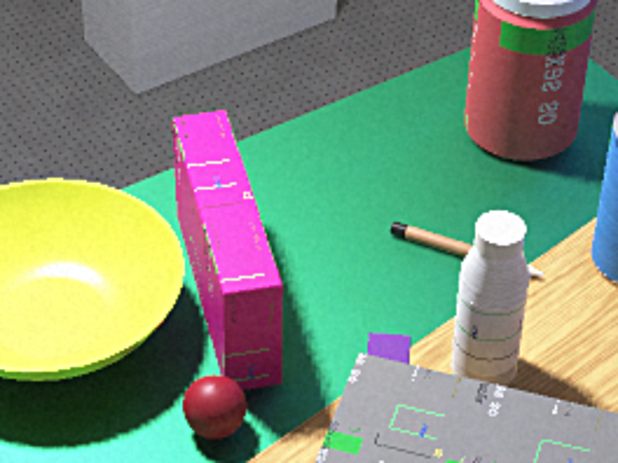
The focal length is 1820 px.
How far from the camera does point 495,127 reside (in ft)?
4.321

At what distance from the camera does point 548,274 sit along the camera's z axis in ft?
4.090

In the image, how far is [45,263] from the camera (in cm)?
123.9

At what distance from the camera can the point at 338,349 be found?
3.909ft

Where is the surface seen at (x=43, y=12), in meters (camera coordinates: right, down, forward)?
(-0.416, -0.342, 2.869)

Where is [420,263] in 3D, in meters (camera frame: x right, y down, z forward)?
(0.077, 0.022, 1.254)

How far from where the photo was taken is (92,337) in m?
1.190

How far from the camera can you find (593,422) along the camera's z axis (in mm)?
1071

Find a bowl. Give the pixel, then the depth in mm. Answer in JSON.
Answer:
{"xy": [43, 279], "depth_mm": 1230}

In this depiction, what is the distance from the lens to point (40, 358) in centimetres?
117.6

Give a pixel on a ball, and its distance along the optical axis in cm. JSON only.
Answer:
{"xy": [214, 405], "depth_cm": 110.6}

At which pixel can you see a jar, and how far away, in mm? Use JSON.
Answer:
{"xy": [530, 50], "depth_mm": 1262}

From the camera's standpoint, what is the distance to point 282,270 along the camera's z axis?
1.247 meters
